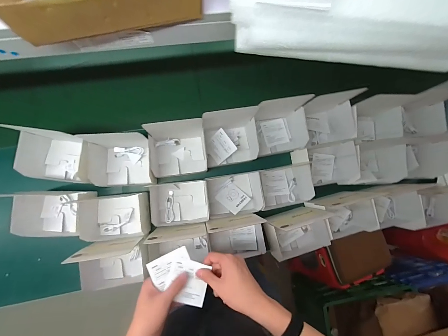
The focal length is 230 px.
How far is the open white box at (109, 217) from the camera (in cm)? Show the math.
Opposite edges: (77, 221), (150, 214)
True span ~ 19.9 cm
Apparent span = sqrt((150 - 77)**2 + (221 - 214)**2) = 73 px
Depth = focal length * true span / apparent span = 230 * 19.9 / 73 = 62.7 cm
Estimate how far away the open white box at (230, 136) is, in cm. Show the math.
Opposite edges: (230, 108), (230, 164)
True span ~ 16.3 cm
Apparent span = 164 - 108 = 56 px
Depth = focal length * true span / apparent span = 230 * 16.3 / 56 = 66.9 cm
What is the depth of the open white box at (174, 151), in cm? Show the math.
Opposite edges: (149, 150), (205, 144)
True span ~ 16.1 cm
Apparent span = sqrt((205 - 149)**2 + (150 - 144)**2) = 56 px
Depth = focal length * true span / apparent span = 230 * 16.1 / 56 = 66.1 cm
